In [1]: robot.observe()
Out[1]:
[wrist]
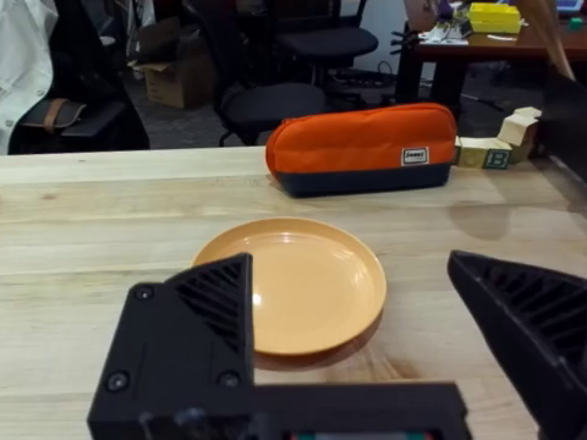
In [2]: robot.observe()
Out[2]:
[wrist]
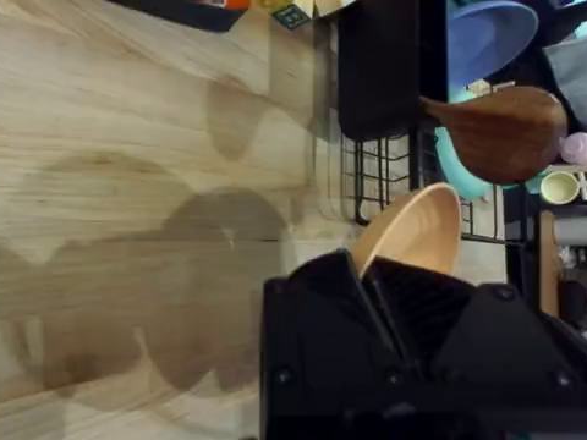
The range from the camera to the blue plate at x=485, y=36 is 2 ft.
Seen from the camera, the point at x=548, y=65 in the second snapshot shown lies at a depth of 5 ft.
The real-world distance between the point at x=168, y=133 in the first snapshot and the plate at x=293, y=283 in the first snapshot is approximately 7 ft.
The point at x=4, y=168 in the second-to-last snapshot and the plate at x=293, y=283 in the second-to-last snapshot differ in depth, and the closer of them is the plate at x=293, y=283 in the second-to-last snapshot.
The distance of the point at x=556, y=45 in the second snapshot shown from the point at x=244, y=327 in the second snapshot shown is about 5 ft.
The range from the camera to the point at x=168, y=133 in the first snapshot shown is 8 ft.
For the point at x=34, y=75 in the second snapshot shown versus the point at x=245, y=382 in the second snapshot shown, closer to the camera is the point at x=34, y=75 in the second snapshot shown.
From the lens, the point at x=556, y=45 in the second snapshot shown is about 5 ft away.
